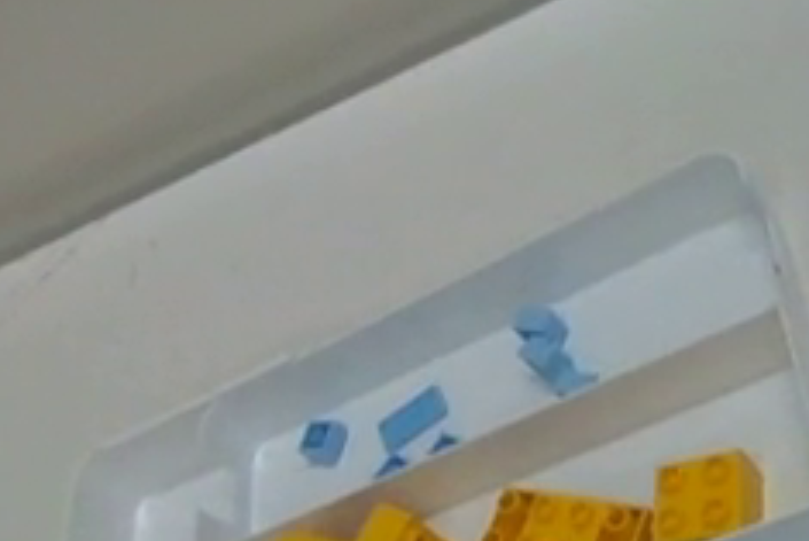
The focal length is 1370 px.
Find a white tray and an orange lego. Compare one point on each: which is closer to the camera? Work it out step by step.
White tray: pixel (673, 287), depth ~ 53.1 cm
Orange lego: pixel (704, 494), depth ~ 45.3 cm
Compare the depths: 45.3 < 53.1
Closer to the camera: orange lego
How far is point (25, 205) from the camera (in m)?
0.91
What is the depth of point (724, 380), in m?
0.49
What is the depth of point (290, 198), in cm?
73.2
